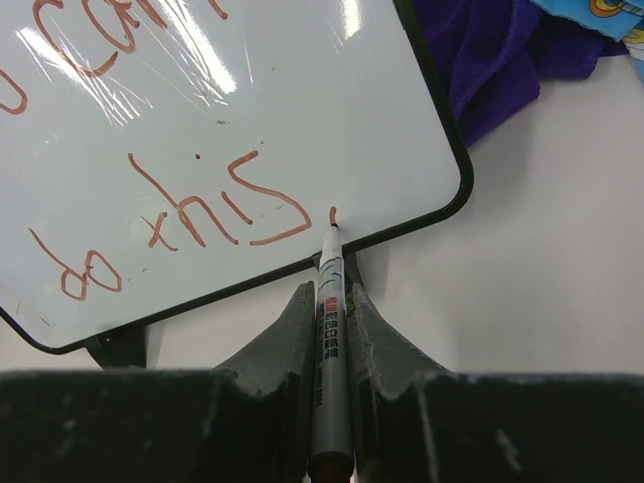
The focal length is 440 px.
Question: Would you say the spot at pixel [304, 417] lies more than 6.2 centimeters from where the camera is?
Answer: yes

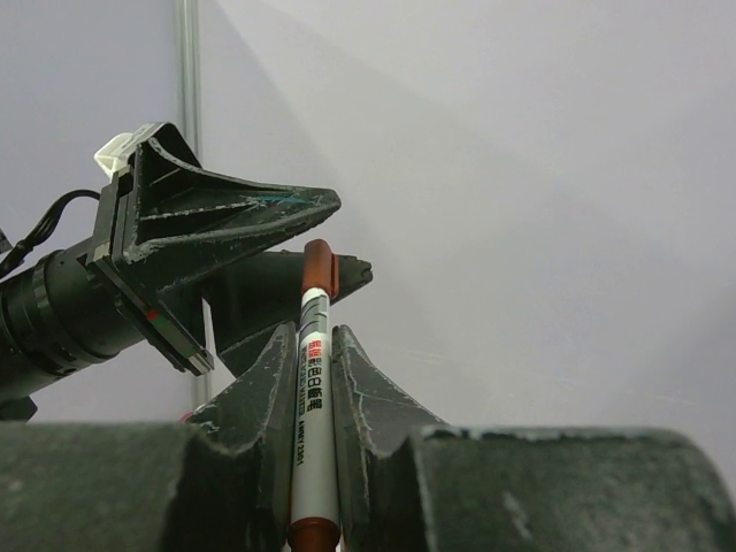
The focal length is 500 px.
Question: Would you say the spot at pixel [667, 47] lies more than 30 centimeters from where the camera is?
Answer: yes

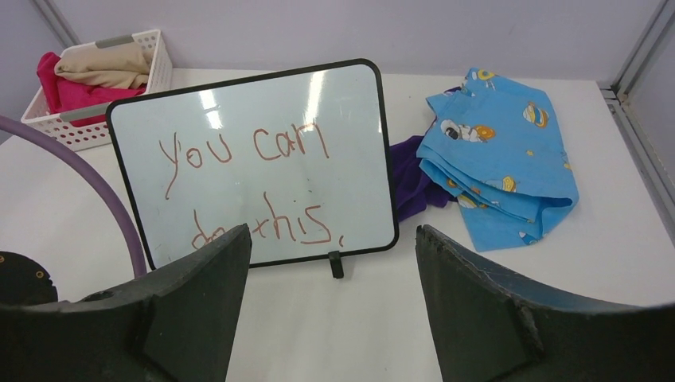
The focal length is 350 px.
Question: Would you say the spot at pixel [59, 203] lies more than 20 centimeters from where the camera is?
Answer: yes

